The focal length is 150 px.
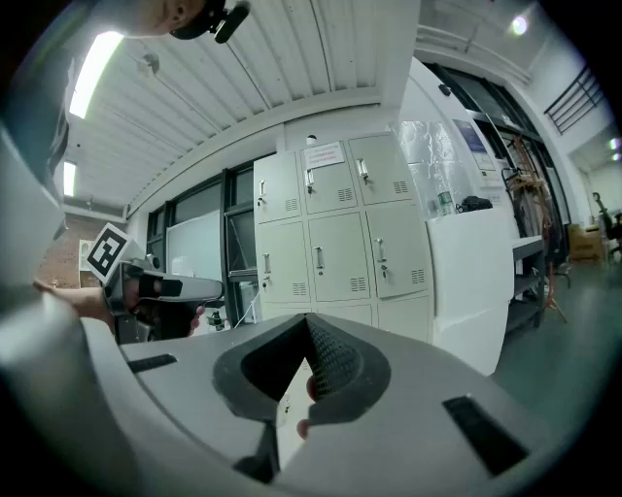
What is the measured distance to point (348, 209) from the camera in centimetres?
70.4

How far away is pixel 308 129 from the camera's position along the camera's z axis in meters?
1.28

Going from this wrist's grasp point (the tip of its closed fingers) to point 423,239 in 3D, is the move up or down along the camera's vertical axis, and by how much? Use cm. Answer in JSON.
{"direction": "up", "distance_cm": 8.3}

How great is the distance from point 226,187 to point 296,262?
5.522ft

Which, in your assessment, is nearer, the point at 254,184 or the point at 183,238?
the point at 254,184

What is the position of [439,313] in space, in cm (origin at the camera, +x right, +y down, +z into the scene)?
(63.9, 33.4, 54.7)

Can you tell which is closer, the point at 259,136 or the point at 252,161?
the point at 259,136

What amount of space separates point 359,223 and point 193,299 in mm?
685

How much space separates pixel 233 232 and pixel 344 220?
1.52 meters

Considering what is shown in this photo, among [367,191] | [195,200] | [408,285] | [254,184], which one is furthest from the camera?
[195,200]

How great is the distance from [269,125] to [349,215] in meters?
1.46

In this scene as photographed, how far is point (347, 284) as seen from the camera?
2.235ft

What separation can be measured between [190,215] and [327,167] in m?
2.36

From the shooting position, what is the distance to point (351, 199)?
0.70m

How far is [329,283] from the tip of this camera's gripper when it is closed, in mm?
618

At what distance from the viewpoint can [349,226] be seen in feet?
2.29

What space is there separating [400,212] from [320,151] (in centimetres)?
55.2

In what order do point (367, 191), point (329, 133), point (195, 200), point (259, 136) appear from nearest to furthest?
1. point (367, 191)
2. point (329, 133)
3. point (259, 136)
4. point (195, 200)

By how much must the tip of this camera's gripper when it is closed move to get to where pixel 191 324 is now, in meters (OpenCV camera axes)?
(-0.155, 0.056, 0.048)

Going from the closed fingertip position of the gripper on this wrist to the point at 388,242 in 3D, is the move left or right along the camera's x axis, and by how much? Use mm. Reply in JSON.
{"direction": "right", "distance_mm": 376}

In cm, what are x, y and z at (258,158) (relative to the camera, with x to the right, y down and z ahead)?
(-67.9, -113.0, 168.4)

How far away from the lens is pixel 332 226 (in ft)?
2.35

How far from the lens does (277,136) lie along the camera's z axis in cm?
134.1

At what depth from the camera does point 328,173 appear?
74.1 cm

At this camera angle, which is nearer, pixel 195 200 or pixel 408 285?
pixel 408 285

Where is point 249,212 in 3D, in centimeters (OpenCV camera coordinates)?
(-73.9, -40.6, 167.7)

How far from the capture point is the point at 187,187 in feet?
6.25
